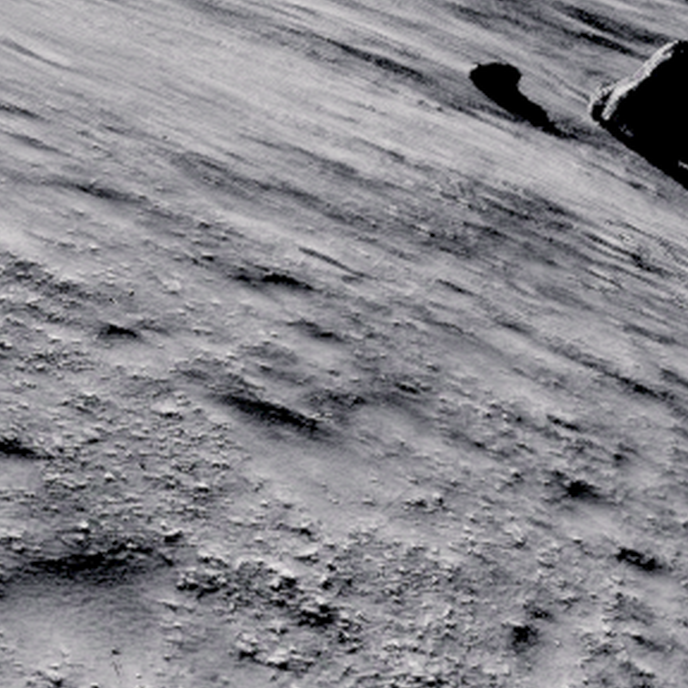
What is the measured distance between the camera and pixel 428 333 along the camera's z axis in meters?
9.73

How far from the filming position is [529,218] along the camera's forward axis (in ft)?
61.9

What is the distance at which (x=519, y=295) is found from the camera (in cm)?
1321

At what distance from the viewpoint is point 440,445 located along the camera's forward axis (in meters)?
7.49

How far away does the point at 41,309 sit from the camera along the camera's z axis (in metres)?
6.48

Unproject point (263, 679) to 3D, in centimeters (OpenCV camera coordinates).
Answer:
(-46, 192, 414)

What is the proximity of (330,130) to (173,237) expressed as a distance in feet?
34.8

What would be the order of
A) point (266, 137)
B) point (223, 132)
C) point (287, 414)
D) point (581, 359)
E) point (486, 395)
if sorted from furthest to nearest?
point (266, 137) > point (223, 132) > point (581, 359) > point (486, 395) > point (287, 414)

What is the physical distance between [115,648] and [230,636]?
2.20 feet

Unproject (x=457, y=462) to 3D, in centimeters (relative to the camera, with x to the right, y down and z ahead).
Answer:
(112, 118, 736)

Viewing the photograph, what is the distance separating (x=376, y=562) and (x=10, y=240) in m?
4.41

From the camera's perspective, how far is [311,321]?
860 cm

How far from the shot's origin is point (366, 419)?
7332mm

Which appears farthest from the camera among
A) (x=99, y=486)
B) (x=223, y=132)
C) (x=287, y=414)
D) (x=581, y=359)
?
(x=223, y=132)

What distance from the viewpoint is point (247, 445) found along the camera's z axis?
6059 mm

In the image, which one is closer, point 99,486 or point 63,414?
point 99,486

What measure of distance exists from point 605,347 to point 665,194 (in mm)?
23879

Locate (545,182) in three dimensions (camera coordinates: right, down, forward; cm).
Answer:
(623, -475, 2414)

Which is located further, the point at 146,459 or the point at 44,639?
the point at 146,459

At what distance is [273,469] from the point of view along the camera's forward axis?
5925 mm

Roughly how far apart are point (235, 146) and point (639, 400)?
799 cm

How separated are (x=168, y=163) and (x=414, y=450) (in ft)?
20.2

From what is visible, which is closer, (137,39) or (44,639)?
(44,639)
